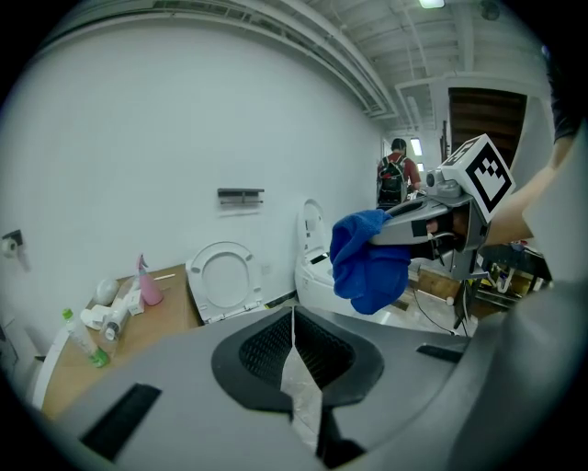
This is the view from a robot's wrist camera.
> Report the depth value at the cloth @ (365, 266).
0.162 metres
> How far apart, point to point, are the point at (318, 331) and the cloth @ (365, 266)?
0.119 metres
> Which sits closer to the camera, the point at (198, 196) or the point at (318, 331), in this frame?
the point at (318, 331)
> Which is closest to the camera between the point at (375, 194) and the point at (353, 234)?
the point at (353, 234)
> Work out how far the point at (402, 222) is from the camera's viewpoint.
0.126 metres
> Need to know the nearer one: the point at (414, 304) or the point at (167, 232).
the point at (167, 232)
